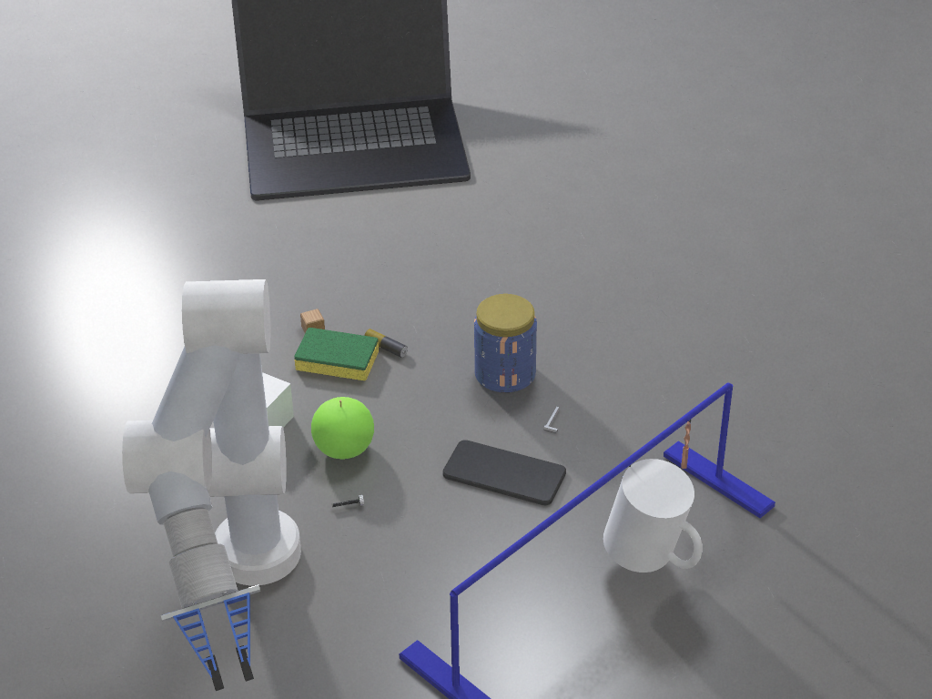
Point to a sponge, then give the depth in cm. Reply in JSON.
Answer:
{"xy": [336, 353], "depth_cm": 239.1}

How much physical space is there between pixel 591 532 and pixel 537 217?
669 millimetres

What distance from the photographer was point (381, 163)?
276.7cm

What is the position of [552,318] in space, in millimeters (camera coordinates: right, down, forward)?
(124, -45, 2485)

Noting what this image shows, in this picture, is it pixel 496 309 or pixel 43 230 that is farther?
pixel 43 230

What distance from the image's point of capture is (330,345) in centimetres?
240.5

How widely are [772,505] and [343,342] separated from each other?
0.638m

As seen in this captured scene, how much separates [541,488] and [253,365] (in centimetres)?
47.6

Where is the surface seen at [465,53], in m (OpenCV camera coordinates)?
(-0.001, -0.524, 3.045)

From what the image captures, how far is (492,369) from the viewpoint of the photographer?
2333 millimetres

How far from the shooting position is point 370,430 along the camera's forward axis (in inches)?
88.28

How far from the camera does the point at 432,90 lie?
290.2 cm

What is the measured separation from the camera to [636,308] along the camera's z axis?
98.43 inches

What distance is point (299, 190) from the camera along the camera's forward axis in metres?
2.712

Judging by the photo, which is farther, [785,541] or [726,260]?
[726,260]

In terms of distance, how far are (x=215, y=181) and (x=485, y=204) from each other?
0.437 m

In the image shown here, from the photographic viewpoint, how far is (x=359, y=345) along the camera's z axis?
7.887ft

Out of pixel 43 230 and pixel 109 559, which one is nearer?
pixel 109 559

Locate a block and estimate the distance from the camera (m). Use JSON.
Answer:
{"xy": [312, 319], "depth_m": 2.446}
